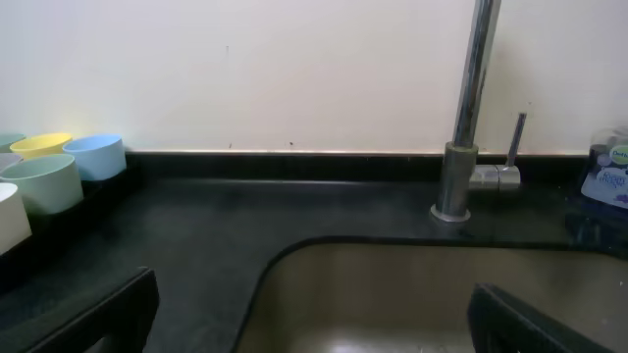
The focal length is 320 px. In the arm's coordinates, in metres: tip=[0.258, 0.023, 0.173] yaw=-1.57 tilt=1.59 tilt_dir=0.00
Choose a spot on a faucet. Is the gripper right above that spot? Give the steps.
Faucet: at (471, 108)
Spot straight below the gripper: below the picture
Offset right in the picture ≈ 0.169 m
Offset up in the picture ≈ 0.288 m
Picture right, in the arm's axes = (cos(yaw), sin(yaw)) = (cos(-1.57), sin(-1.57)) = (0.001, -1.000)
Picture up, in the arm's axes = (-sin(yaw), cos(yaw)) = (1.000, 0.001)
Move = offset right × picture right + offset up × picture up = 0.169 × (0.001, -1.000) + 0.288 × (1.000, 0.001) = (0.288, -0.169) m
Goal = tip + move = (0.258, 0.023) + (0.288, -0.169) = (0.546, -0.146) m
Distance to move = √(0.288² + (-0.169)²) = 0.334 m
Lined up (within 0.02 m)? 0.334 ≥ 0.02, so no
